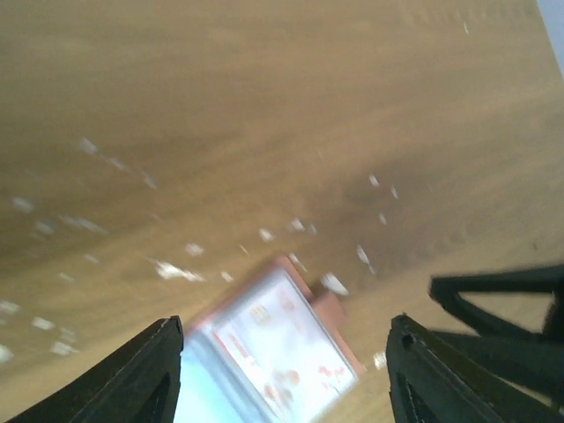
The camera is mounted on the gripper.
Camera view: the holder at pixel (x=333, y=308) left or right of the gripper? right
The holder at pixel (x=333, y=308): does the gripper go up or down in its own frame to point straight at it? down
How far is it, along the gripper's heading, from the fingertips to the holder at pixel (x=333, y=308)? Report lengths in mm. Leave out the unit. 120
